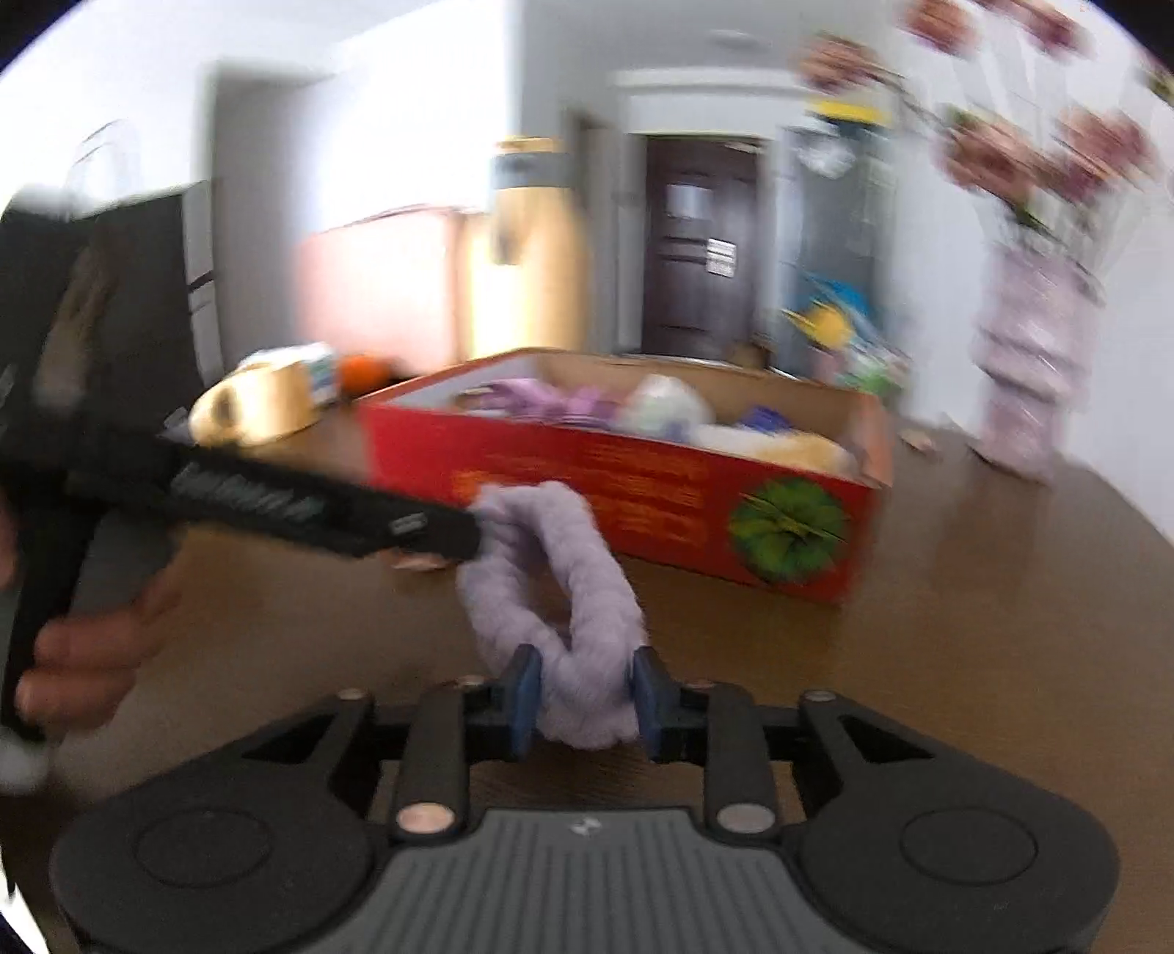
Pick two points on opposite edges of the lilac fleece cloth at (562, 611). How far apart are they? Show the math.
Real size ~ 5.1 cm
Opposite edges: (478, 640), (631, 589)
Size in pixels = sqrt((631 - 478)**2 + (640 - 589)**2) = 161 px
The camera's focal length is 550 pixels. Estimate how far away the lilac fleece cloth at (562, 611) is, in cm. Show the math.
Distance = focal length * real size / size in pixels = 550 * 5.1 / 161 = 17.4 cm
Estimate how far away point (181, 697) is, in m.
0.18
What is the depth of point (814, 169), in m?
2.33
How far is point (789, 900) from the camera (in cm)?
4.3
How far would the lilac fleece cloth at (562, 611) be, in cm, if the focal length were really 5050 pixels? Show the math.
Distance = focal length * real size / size in pixels = 5050 * 5.1 / 161 = 160.0 cm
